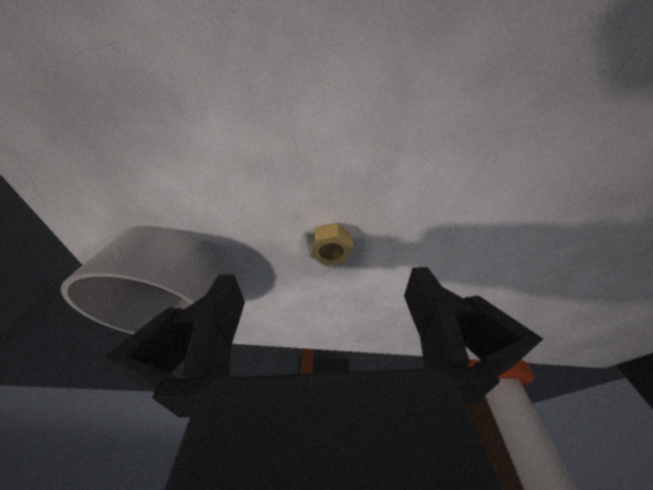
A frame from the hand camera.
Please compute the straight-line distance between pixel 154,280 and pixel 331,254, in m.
around 0.106 metres
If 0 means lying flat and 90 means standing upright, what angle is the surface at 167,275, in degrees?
around 86 deg
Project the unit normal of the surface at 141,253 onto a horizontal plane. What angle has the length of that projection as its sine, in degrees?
around 86 deg
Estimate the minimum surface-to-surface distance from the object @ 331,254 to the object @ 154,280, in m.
around 0.073 metres
